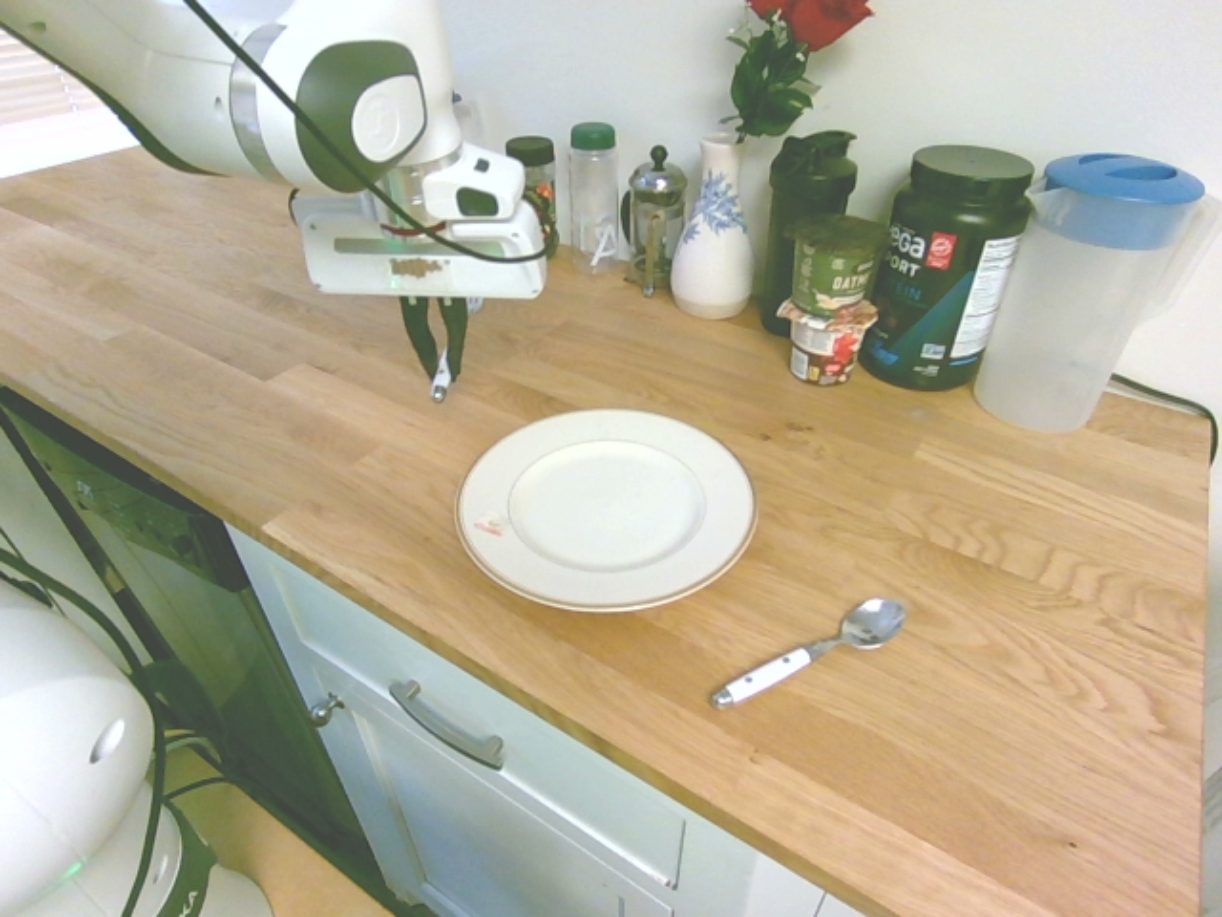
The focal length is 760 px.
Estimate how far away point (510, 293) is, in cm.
63.8
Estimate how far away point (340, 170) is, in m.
0.460
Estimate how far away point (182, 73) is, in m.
0.452
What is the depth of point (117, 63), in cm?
43.2
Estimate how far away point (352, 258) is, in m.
0.627
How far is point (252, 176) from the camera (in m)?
0.484
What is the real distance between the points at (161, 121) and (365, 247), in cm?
17.6
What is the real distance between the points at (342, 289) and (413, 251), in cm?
7.7
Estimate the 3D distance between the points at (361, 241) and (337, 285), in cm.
5.0
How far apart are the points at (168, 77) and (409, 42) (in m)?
0.146
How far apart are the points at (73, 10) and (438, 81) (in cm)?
20.9
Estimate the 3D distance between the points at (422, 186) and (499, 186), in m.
0.058
